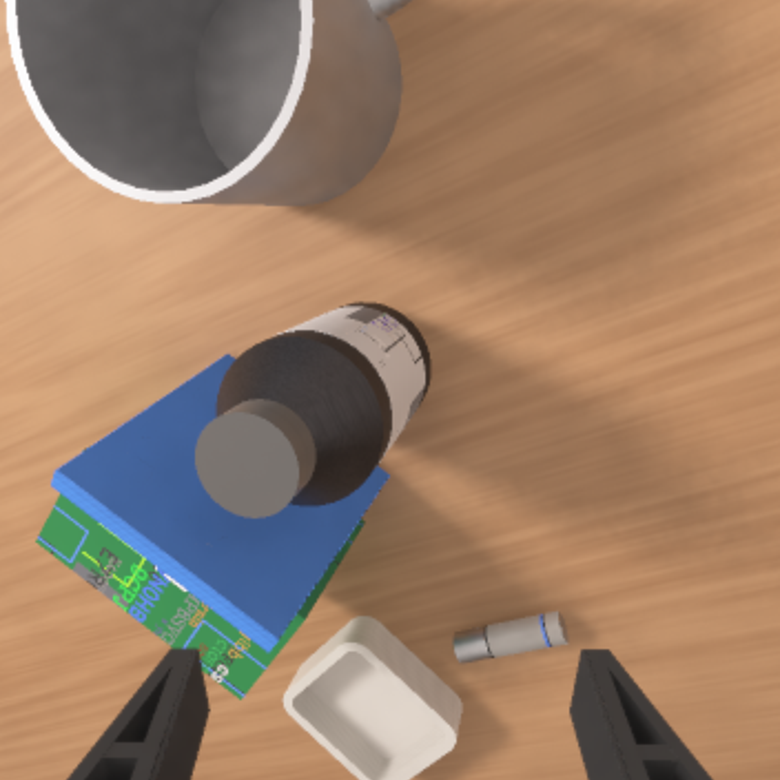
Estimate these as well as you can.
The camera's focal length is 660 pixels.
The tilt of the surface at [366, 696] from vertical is 90°.
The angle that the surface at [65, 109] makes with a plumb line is 0°.
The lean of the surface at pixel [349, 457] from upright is 32°.
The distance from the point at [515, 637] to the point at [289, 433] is 6.8 inches.
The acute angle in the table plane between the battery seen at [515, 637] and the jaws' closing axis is 22°.
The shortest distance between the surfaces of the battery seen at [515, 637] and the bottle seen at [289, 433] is 4.0 inches.
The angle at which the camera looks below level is 70°.
